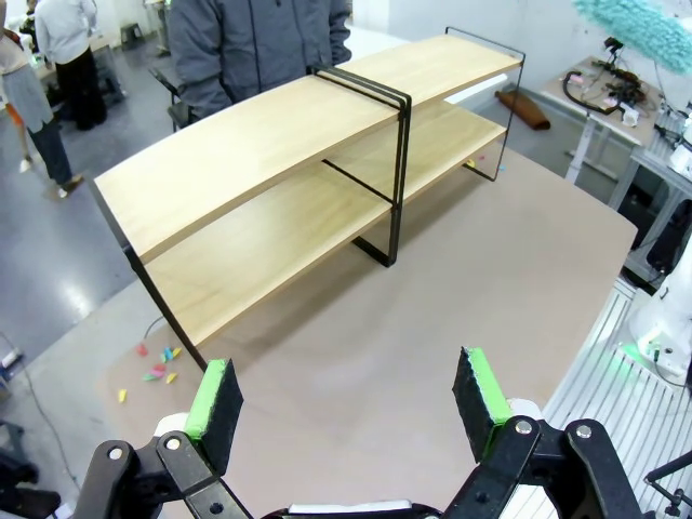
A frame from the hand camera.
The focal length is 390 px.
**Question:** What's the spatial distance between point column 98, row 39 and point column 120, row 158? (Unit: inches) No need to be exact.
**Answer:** My estimate is 52 inches.

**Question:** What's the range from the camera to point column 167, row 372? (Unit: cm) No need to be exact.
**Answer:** I'd estimate 63 centimeters.

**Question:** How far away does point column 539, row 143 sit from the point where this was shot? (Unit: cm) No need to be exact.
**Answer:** That's 270 centimeters.

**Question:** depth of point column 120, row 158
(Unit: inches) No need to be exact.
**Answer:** I'd say 97 inches.

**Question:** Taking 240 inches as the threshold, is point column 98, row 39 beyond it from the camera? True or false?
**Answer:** False.

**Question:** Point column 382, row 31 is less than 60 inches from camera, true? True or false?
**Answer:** False.

